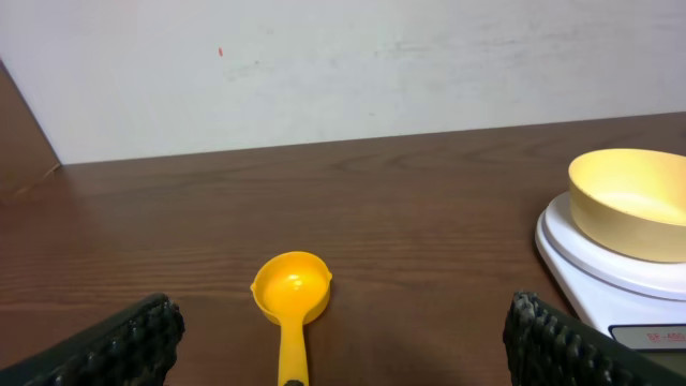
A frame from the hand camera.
How far do I shift left or right to line up with the little pale yellow-green bowl at (627, 181)?
A: left 0.260 meters
B: right 0.260 meters
B: right 0.260 meters
how far is the scale at (625, 291) in front of gripper along the direction its pointing
A: 0.222 meters
B: 0.129 meters
B: 0.129 meters
quick check: the scale at (625, 291) left or right of the tool tip
A: right
B: left
A: right
Would the little pale yellow-green bowl at (627, 181) remain out ahead of the end effector after it moves 0.34 meters forward?
A: No
B: Yes
A: No
